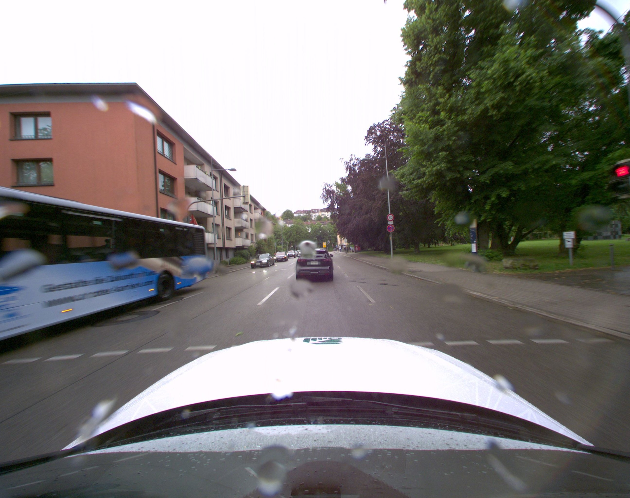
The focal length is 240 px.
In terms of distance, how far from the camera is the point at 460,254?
15.7 meters

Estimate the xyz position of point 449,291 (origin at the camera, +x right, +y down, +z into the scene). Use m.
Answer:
(4.30, 1.43, 7.83)

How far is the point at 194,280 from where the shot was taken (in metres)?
10.2

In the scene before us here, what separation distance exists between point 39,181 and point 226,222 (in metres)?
16.7

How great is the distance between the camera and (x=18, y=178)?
14.4m

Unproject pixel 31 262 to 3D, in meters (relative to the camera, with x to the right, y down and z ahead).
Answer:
(-5.71, 0.29, 4.68)

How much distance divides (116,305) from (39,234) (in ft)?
10.5

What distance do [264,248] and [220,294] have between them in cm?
3684

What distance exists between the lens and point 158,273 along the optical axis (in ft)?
26.5

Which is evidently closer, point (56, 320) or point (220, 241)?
point (56, 320)

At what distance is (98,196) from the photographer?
563 inches

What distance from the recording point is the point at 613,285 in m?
6.84

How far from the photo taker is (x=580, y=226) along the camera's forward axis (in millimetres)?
12950

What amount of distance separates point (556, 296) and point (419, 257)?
16707mm

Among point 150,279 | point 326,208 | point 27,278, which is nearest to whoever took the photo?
point 27,278

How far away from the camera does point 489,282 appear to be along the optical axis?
8.83m

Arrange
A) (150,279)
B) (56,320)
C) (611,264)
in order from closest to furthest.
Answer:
(56,320) < (150,279) < (611,264)

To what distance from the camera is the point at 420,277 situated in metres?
11.4

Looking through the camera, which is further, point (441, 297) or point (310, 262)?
point (310, 262)

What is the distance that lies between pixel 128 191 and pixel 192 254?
821 cm

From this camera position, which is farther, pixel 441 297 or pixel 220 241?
pixel 220 241

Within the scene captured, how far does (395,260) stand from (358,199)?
15.4 m

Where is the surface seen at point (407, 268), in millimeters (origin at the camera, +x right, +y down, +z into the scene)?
(5816, 1325, 15493)
